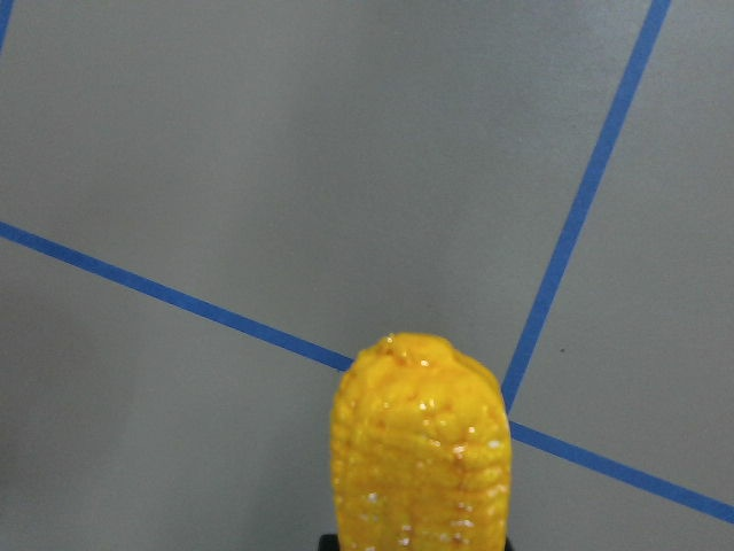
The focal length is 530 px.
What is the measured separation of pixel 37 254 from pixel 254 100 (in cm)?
18.5

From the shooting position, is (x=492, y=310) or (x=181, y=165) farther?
(x=181, y=165)

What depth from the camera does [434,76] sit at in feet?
1.058

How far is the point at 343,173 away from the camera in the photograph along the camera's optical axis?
0.333m

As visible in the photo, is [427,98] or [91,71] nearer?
[427,98]

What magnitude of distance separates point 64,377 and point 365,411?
0.905ft

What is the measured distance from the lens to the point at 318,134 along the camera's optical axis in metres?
0.334

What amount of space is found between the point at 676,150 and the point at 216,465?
34.8cm

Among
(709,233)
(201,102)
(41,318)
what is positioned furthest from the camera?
(41,318)

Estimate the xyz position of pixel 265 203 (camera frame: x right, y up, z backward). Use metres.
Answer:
(-0.065, 0.045, -0.341)

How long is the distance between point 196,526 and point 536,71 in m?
0.366

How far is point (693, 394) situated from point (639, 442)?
0.042m

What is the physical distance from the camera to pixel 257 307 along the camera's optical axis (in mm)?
345

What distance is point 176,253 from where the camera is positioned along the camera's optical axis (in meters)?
0.350

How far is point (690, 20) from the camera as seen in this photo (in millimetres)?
302

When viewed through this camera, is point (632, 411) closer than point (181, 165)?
Yes

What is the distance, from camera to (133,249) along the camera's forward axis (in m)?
0.354

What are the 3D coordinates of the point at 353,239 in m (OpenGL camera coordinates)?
(-0.008, 0.022, -0.334)

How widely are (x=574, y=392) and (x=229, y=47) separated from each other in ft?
0.999

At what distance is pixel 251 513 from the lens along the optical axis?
1.156 ft

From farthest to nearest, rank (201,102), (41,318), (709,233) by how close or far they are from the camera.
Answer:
(41,318), (201,102), (709,233)

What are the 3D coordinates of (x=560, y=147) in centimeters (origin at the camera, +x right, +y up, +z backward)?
(11.5, 7.5, -31.5)

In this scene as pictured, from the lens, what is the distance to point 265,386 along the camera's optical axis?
0.347 m
